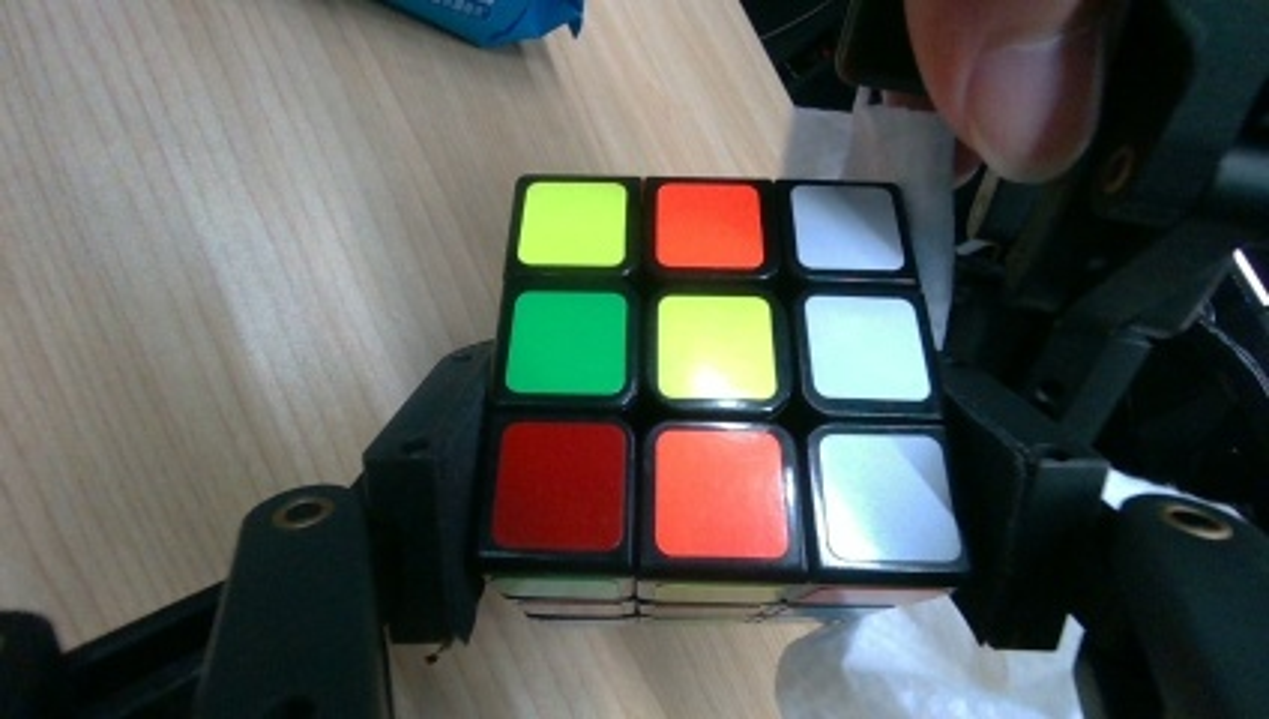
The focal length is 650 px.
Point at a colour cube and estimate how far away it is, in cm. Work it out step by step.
Position in the image: (719, 372)
Edges: (489, 398), (938, 398)
Apparent span = 938 - 489 = 449 px
Actual span ≈ 4.9 cm
Depth = focal length · actual span / apparent span = 650 · 4.9 / 449 = 7.1 cm
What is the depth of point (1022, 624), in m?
0.064
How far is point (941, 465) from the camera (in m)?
0.067
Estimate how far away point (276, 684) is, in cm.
4.7
